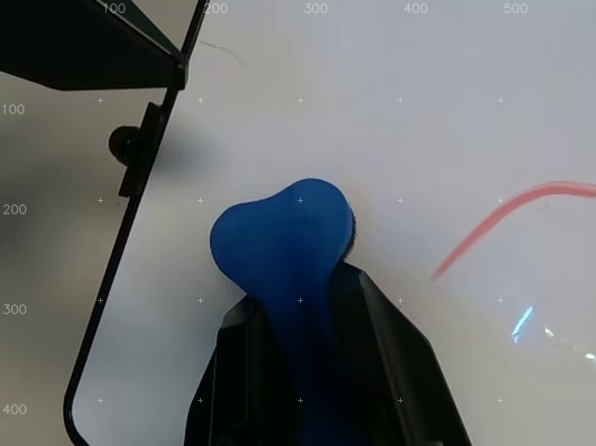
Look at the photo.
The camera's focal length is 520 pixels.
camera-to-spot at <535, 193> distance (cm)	12.9
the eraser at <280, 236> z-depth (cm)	12.6
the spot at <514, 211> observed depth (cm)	12.9
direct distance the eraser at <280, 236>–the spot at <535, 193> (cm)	6.4
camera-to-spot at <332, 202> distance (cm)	13.4
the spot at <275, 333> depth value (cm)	11.8
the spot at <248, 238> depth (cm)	12.6
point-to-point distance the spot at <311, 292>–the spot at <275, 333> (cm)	1.2
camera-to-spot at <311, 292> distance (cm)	12.0
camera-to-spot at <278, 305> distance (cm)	12.0
